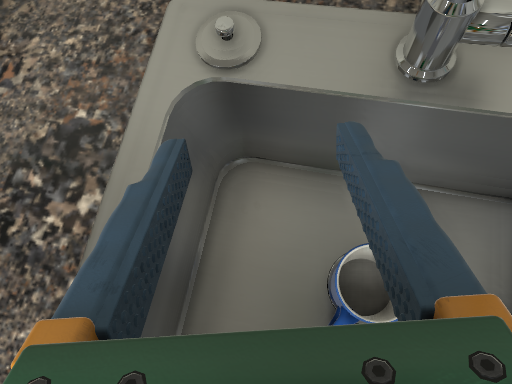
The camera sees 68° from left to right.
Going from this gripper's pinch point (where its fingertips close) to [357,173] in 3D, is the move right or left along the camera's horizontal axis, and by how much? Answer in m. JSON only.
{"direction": "right", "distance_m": 0.031}

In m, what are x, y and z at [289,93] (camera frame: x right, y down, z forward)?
(0.033, -0.097, 0.369)

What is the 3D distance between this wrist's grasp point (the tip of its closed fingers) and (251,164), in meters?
0.362

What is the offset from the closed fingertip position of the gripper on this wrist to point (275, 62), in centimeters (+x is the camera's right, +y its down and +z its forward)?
(1.7, -10.8, 20.3)

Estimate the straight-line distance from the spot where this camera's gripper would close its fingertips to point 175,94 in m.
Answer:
0.235

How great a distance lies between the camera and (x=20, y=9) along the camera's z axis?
43.4 cm

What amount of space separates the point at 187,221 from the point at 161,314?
4.30 inches

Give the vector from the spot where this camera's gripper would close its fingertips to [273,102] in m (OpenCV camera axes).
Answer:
(0.016, -0.073, 0.223)

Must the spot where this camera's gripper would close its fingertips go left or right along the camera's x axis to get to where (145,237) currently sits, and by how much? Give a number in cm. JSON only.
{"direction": "left", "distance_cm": 3.4}

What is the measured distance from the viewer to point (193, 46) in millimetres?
387

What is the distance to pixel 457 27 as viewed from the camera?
286mm

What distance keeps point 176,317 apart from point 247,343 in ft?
1.434

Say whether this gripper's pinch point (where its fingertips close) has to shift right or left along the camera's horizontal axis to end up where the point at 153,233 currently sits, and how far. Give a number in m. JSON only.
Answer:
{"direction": "left", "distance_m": 0.033}

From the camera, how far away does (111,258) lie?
0.098 meters

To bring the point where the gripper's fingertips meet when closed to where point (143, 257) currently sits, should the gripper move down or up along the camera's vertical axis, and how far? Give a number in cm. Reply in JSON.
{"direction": "down", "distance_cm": 3.8}

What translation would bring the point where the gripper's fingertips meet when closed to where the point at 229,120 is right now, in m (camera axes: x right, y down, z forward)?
(-0.034, -0.065, 0.276)

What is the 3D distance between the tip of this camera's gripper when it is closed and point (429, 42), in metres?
0.222

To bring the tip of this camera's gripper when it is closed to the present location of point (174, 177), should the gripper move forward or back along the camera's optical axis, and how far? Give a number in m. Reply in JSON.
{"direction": "back", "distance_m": 0.027}

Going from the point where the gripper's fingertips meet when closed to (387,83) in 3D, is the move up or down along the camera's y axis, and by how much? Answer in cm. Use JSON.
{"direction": "up", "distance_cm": 8.1}

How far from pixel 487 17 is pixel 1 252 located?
1.498 feet
